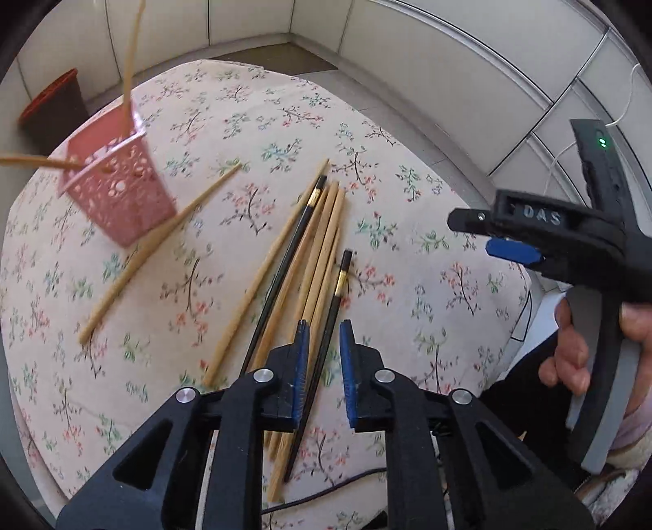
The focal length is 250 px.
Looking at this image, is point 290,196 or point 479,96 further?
point 479,96

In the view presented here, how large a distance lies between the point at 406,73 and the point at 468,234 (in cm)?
68.3

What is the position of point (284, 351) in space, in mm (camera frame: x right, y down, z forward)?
(-16, 33, 93)

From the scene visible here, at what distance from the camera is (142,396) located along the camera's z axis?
0.14 meters

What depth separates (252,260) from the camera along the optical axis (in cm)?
20.0

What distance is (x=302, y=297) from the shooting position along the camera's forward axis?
0.640ft

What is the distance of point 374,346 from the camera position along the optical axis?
192 millimetres

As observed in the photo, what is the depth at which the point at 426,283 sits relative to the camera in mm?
222

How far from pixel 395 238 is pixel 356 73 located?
36.18 inches

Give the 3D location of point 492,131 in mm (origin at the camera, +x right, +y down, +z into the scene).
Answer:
(451, -368, 498)

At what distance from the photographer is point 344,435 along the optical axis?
0.16 meters

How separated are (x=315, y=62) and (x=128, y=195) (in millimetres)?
1092

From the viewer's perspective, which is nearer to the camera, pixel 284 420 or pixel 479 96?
pixel 284 420

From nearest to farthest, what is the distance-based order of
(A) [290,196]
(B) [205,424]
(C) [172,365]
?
(B) [205,424]
(C) [172,365]
(A) [290,196]

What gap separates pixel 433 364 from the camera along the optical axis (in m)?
0.19

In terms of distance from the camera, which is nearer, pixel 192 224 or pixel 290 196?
pixel 192 224

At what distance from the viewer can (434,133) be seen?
2.272 ft

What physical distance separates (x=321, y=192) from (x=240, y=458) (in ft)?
0.73

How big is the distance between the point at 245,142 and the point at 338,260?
17.1cm

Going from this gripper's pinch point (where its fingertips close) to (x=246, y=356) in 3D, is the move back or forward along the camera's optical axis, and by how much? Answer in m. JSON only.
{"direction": "forward", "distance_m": 0.040}

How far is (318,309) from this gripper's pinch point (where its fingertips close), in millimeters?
64

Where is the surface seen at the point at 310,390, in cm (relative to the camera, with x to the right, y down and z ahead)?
(-1.2, 9.2, 17.1)

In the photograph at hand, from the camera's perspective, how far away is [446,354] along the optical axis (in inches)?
7.84

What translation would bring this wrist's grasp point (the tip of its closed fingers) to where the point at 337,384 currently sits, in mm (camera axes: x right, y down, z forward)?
(9, 55, 46)

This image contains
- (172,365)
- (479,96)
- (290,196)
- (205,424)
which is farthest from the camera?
(479,96)

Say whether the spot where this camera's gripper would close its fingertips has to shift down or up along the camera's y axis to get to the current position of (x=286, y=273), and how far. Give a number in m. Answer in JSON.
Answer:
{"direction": "up", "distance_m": 0.029}

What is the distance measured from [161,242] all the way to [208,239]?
46 millimetres
